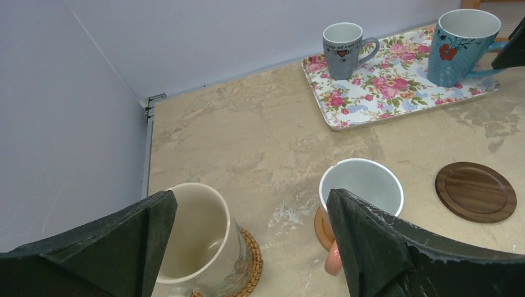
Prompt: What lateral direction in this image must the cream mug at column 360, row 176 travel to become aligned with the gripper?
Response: left

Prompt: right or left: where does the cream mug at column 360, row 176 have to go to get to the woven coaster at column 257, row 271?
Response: left

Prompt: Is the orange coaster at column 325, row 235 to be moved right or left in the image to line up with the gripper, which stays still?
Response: left

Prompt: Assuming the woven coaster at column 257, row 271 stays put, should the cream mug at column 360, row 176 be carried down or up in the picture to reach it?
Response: down

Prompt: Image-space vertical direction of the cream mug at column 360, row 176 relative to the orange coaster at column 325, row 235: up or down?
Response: up

